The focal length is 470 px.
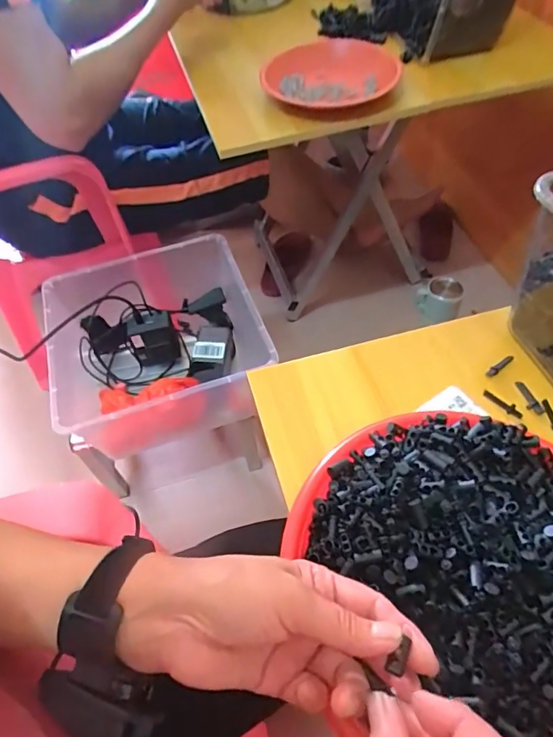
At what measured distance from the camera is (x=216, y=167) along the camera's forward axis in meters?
0.84

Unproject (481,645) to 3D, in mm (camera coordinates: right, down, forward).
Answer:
(120, 162, 276)

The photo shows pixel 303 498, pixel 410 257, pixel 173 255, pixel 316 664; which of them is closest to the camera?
pixel 316 664

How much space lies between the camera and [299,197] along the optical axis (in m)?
1.36

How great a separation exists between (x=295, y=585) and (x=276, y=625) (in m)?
0.02

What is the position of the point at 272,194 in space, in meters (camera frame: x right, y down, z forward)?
(-0.011, -0.486, 1.315)

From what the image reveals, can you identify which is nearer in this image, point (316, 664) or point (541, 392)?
point (316, 664)

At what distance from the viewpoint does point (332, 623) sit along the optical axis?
23.4cm

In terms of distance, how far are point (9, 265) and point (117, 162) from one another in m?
0.27

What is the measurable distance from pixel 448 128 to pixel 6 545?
4.590 feet

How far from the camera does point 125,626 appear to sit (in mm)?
237

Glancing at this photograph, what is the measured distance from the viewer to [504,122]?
1247 mm

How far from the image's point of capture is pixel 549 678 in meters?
0.27

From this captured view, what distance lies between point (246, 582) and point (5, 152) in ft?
2.31

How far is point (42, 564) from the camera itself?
27.0 cm

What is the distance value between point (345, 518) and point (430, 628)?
3.16 inches

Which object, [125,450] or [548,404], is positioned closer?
[548,404]

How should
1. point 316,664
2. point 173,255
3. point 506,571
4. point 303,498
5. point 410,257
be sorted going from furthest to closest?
point 410,257, point 173,255, point 303,498, point 506,571, point 316,664

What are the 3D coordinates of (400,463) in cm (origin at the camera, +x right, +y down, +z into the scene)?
(8.8, 6.8, 33.7)

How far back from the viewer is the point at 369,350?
45.6cm

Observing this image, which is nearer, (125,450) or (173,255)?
(125,450)

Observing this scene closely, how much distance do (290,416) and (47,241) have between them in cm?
60.4

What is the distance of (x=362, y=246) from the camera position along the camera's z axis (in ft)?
3.89
